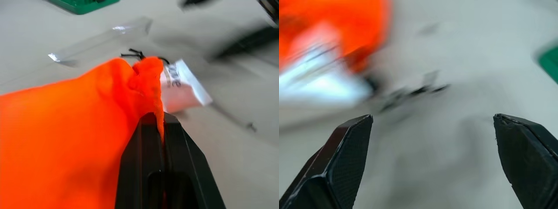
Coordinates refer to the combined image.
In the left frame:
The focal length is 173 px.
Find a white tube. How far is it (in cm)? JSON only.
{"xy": [183, 89], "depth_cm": 12.7}
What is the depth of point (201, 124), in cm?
14.1
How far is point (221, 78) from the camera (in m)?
0.176
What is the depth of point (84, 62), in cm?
21.4
